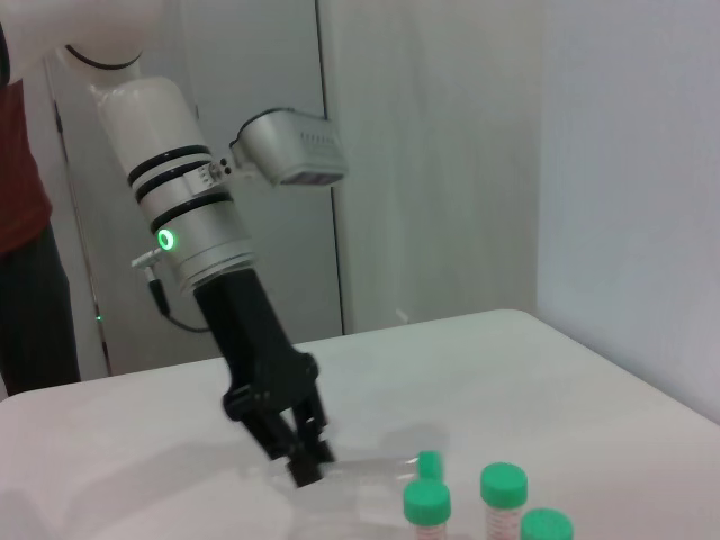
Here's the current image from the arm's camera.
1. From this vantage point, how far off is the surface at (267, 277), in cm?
232.5 cm.
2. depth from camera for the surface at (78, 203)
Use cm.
210.2 cm.
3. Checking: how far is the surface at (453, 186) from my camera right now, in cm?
142.9 cm.
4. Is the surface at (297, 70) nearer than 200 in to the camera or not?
Yes.
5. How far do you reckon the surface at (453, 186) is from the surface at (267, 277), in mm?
1057 mm.
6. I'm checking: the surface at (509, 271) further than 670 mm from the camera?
Yes.
